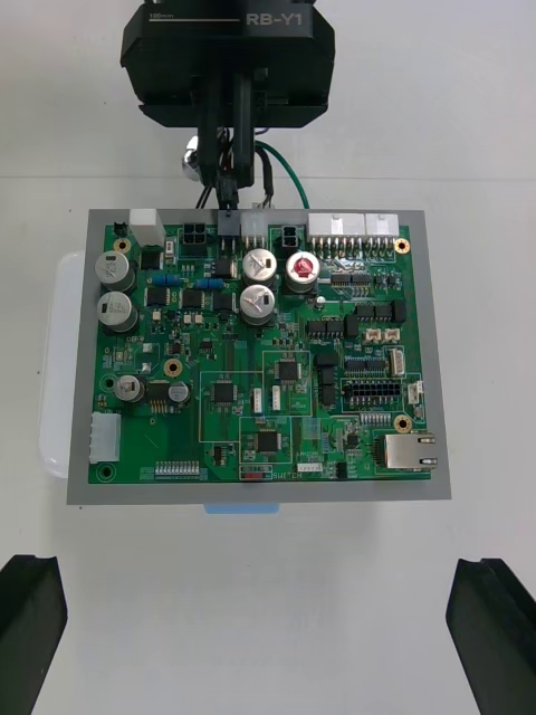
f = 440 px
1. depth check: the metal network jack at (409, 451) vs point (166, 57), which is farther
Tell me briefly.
Probably point (166, 57).
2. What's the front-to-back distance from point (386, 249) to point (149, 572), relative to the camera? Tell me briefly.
It's 10.3 cm deeper.
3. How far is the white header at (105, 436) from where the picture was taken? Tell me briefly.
That's 21.1 cm.
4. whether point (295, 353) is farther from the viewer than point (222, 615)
No
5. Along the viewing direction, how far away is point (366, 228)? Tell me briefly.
23.5 cm from the camera.
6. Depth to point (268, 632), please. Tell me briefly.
Point (268, 632) sits about 33.4 cm away.
